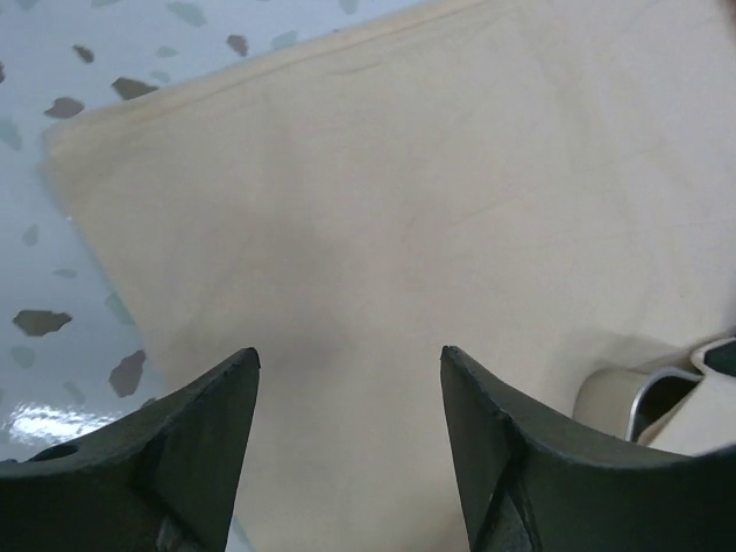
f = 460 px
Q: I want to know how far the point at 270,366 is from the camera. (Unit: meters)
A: 0.218 meters or so.
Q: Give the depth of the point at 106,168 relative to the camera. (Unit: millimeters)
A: I'd say 198 millimeters.
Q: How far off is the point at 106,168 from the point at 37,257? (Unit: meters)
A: That's roughly 0.047 meters.
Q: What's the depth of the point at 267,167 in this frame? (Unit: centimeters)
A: The camera is 22.1 centimeters from the point at 267,167.
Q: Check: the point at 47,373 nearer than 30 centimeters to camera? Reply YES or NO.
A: YES
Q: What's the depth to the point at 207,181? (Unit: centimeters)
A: Around 21.2 centimeters.
